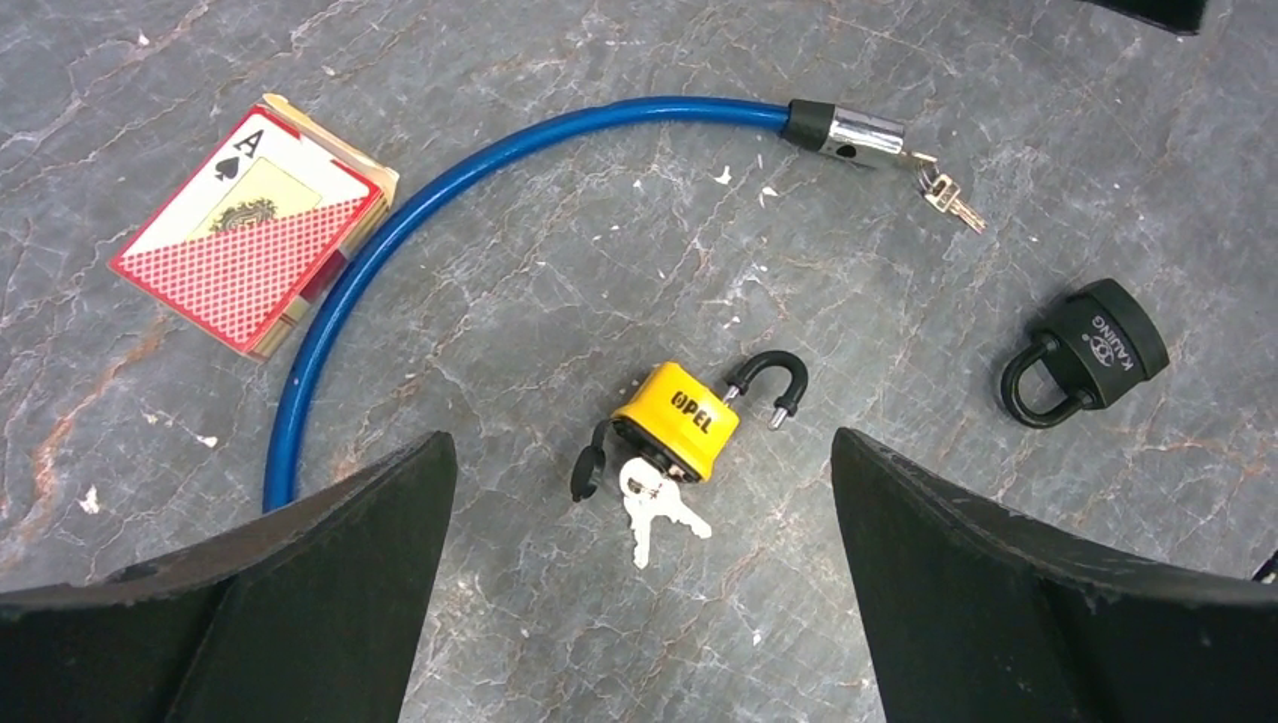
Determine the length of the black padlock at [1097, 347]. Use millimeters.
About 88 mm.
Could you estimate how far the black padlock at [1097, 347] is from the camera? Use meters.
It's about 0.334 m away.
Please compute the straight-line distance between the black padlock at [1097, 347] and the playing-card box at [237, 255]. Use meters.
0.409 m
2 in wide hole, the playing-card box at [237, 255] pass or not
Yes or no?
No.
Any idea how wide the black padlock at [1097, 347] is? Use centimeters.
Looks like 5.5 cm.
